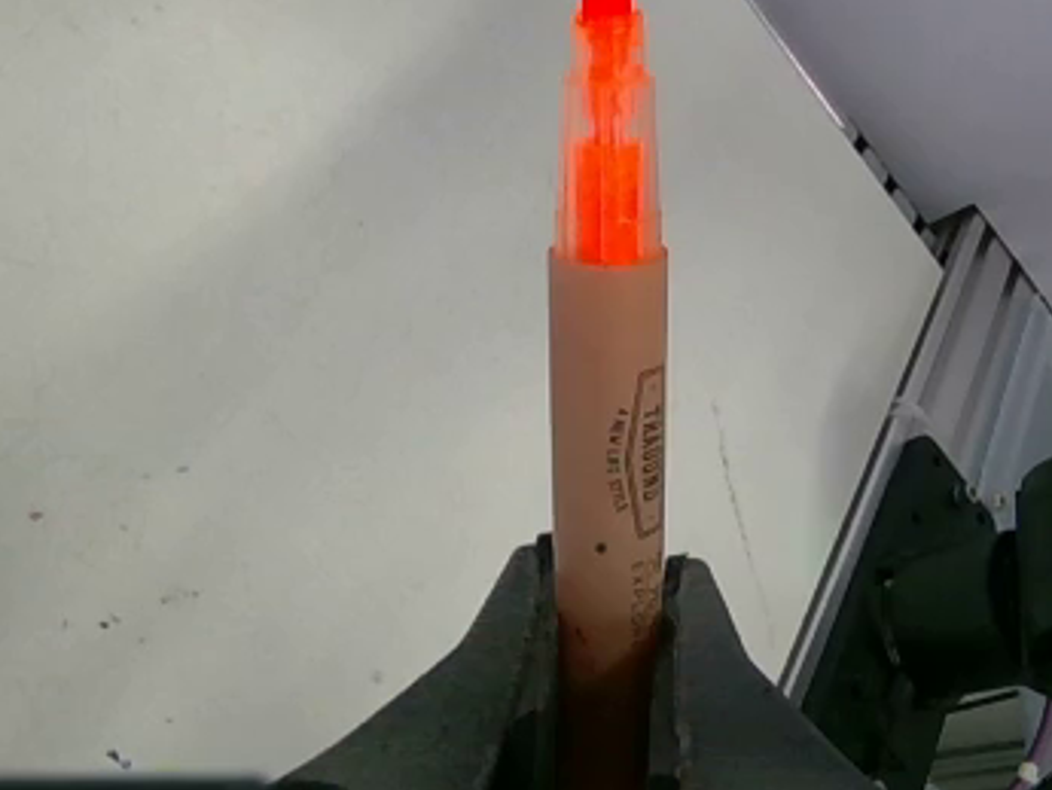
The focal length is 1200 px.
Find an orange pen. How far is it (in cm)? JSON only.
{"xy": [608, 254], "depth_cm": 10.4}
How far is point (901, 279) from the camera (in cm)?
62.9
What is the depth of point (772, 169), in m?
0.574
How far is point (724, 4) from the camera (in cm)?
58.8
